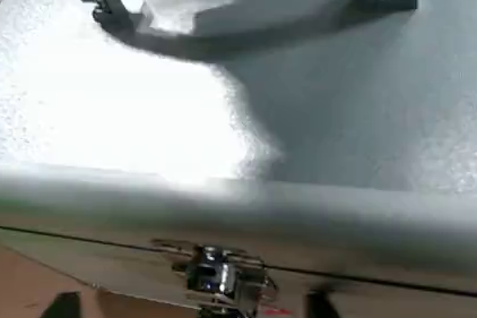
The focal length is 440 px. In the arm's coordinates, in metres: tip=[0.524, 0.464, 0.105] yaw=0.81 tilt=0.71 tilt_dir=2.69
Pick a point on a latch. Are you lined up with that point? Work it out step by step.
Latch: pixel (223, 280)
Where the gripper would land, going straight down: (196, 300)
Error right in the picture ≈ 0.017 m
Error up in the picture ≈ -0.002 m
Picture right, in the arm's axes = (cos(yaw), sin(yaw)) = (cos(0.81), sin(0.81)) = (0.689, 0.724)
Picture up, in the arm's axes = (-sin(yaw), cos(yaw)) = (-0.724, 0.689)
Move = error right × picture right + error up × picture up = 0.017 × (0.689, 0.724) + (-0.002) × (-0.724, 0.689) = (0.013, 0.011) m
Target = tip + move = (0.524, 0.464) + (0.013, 0.011) = (0.537, 0.475) m
Distance to move = √(0.013² + 0.011²) = 0.017 m
Lined up (within 0.02 m)? 0.017 < 0.02, so yes
